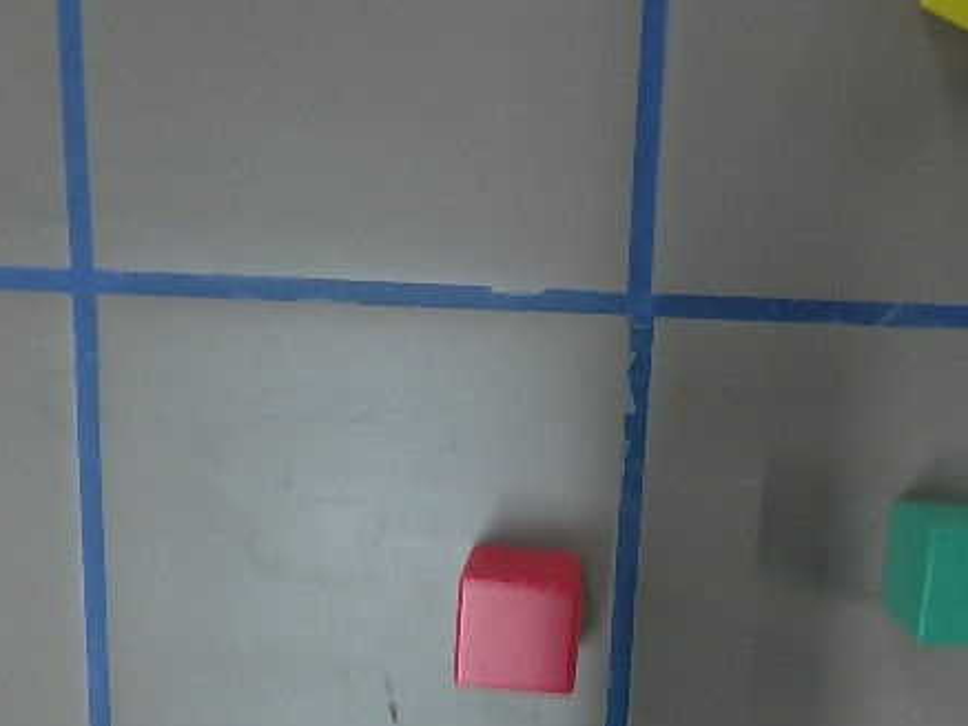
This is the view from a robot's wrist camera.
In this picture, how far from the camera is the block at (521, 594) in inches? 16.1 inches
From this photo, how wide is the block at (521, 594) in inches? 1.9 inches
